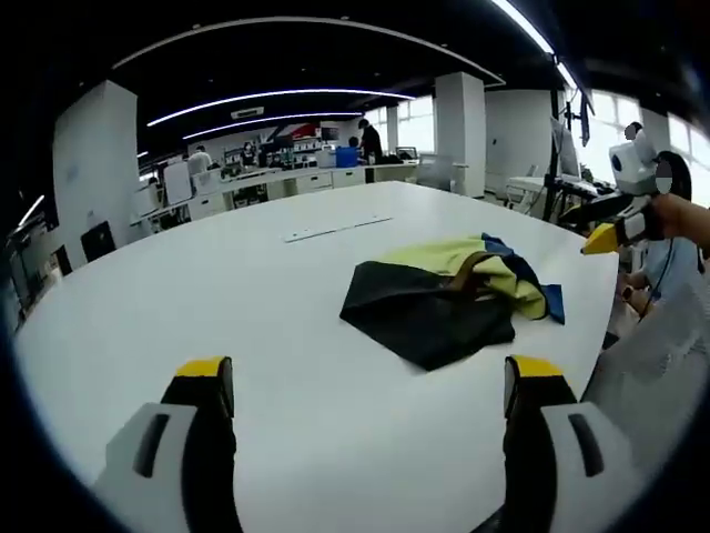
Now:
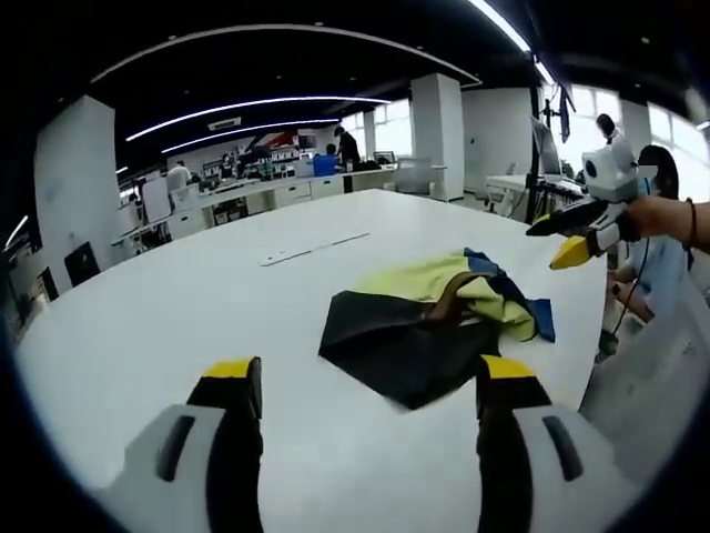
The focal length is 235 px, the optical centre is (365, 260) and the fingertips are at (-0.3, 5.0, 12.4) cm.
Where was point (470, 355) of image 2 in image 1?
[485, 326]
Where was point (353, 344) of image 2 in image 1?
[374, 308]
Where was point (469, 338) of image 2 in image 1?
[484, 310]
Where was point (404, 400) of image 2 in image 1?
[421, 362]
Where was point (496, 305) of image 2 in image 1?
[509, 282]
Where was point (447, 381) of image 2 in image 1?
[462, 347]
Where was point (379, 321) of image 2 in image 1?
[400, 288]
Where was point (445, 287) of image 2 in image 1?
[462, 263]
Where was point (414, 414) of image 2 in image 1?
[430, 376]
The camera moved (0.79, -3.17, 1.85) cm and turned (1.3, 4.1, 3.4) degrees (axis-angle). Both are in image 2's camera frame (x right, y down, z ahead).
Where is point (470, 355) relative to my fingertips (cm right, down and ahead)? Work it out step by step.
Same point in image 1: (485, 326)
Lens distortion: too large to triangulate
Estimated depth ~ 21.7 cm
Right of the camera ~ 11.3 cm
Down from the camera ~ 10.1 cm
Offset = (right, down, depth) - fingertips = (11.3, 10.1, 21.7) - (-0.3, 5.0, 12.4) = (11.6, 5.1, 9.3) cm
If I closed now, would that point be between the fingertips? no
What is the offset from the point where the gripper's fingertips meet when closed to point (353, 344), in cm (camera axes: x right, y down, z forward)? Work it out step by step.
Same point in image 1: (374, 308)
Lens distortion: too large to triangulate
Estimated depth ~ 24.8 cm
Right of the camera ~ -1.3 cm
Down from the camera ~ 9.3 cm
Offset = (right, down, depth) - fingertips = (-1.3, 9.3, 24.8) - (-0.3, 5.0, 12.4) = (-1.0, 4.3, 12.4) cm
If I closed now, would that point be between the fingertips? no
